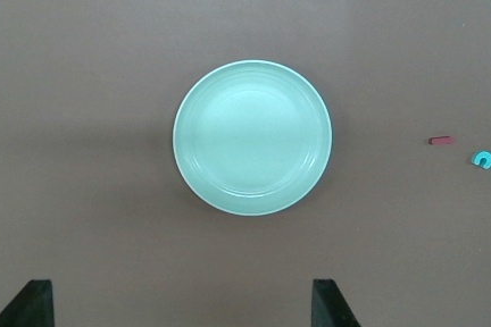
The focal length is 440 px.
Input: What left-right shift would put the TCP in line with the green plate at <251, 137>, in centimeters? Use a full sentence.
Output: Measured left/right from the fingertips, the green plate at <251, 137> sits 6 cm to the right.
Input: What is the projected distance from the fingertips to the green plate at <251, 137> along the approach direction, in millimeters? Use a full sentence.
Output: The along-axis distance from the fingertips to the green plate at <251, 137> works out to 405 mm.
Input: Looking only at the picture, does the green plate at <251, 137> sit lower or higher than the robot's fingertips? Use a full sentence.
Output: The green plate at <251, 137> is higher in the picture.
